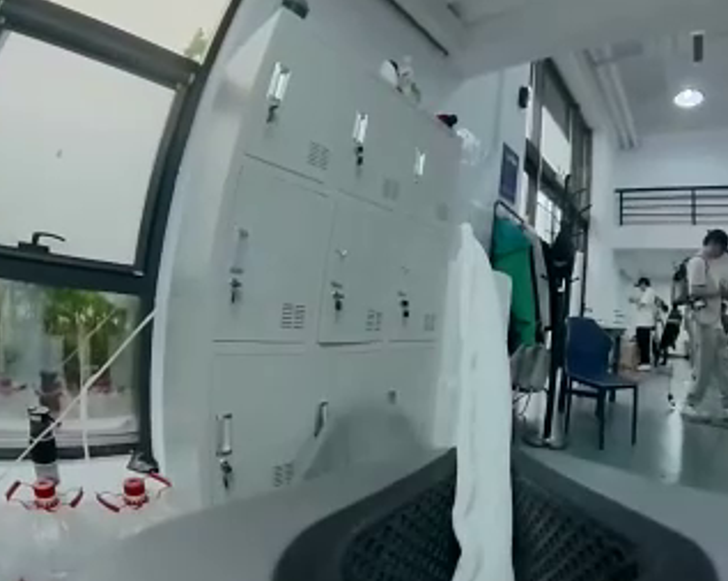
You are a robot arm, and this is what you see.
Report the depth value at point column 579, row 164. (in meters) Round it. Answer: The camera is 4.78 m from point column 579, row 164.
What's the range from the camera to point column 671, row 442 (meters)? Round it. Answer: Maybe 1.67 m.
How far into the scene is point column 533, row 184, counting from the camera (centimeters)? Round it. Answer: About 358 cm from the camera.
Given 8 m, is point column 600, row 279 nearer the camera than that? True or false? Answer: True
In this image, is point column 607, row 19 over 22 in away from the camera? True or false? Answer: True
